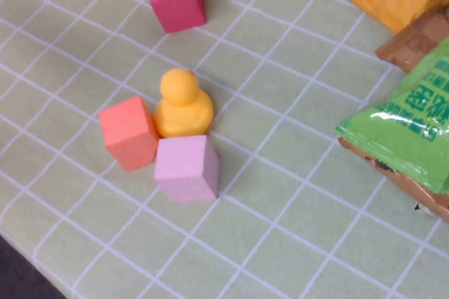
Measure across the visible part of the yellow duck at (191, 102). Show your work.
Real size ≈ 3.9 cm
Edges: (159, 102), (211, 102)
Size in pixels = 211 - 159 = 52 px
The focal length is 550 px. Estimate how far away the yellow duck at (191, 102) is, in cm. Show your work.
Distance from the camera = focal length * real size / size in pixels = 550 * 3.9 / 52 = 41.2 cm
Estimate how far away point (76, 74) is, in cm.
49.5
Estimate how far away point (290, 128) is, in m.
0.43
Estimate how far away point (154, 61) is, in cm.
48.3
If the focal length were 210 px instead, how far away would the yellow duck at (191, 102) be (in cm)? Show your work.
Distance from the camera = focal length * real size / size in pixels = 210 * 3.9 / 52 = 15.8 cm
